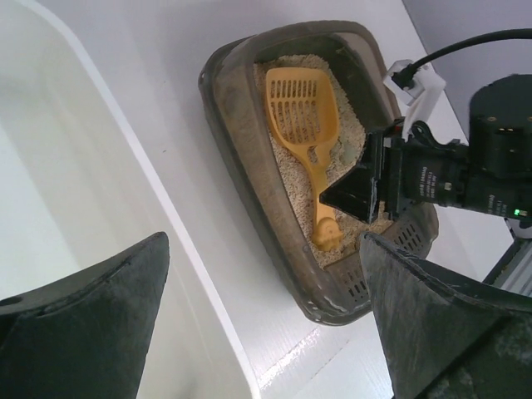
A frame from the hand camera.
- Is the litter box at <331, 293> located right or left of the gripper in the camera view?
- right
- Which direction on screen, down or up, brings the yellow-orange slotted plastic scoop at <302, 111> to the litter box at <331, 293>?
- down
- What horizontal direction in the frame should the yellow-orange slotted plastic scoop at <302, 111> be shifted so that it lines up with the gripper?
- left
